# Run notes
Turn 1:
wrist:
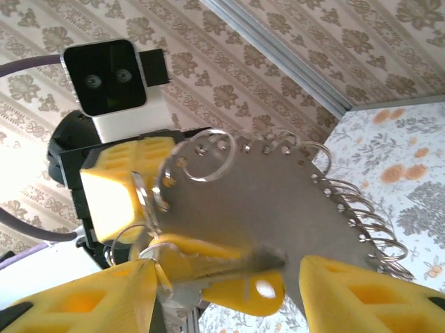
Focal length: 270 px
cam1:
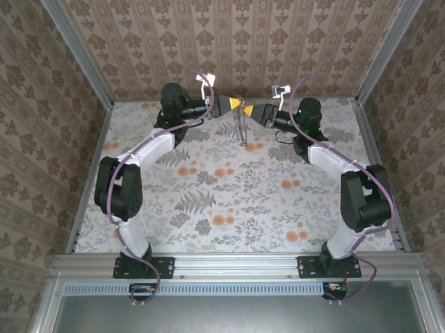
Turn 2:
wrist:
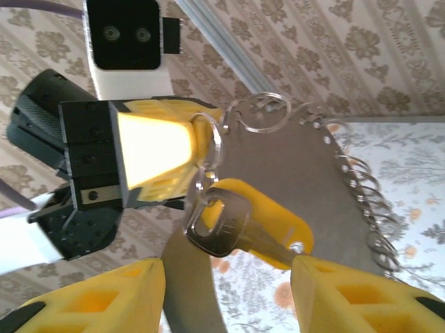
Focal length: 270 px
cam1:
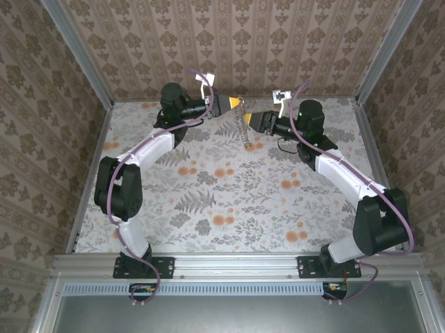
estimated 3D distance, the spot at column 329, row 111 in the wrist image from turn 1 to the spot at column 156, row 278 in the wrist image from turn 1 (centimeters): 79.9
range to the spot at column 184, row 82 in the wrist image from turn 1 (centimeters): 71.6
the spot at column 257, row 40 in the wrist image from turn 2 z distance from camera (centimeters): 67.4
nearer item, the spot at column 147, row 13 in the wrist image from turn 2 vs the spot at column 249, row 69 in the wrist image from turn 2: spot at column 147, row 13 in the wrist image from turn 2
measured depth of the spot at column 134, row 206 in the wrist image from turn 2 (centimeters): 13.7
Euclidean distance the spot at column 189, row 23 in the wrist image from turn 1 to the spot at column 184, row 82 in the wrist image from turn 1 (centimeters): 15.0
